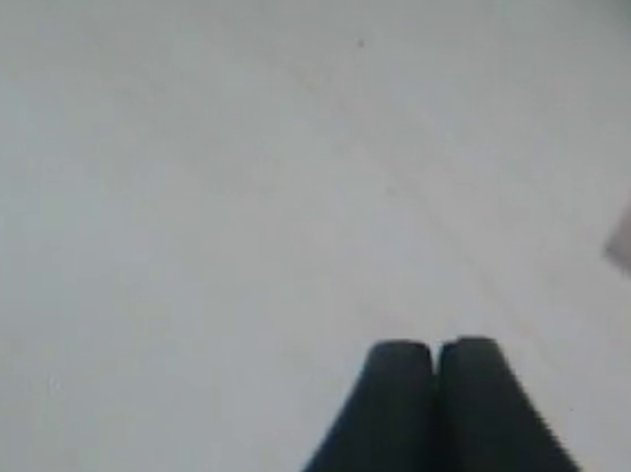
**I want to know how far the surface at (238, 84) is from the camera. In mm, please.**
about 230mm

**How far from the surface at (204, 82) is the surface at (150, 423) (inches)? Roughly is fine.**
about 3in

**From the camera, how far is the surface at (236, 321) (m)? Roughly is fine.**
about 0.24m

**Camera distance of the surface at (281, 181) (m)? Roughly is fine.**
about 0.23m

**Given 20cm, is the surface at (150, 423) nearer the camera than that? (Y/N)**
N

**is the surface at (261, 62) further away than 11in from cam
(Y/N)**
N

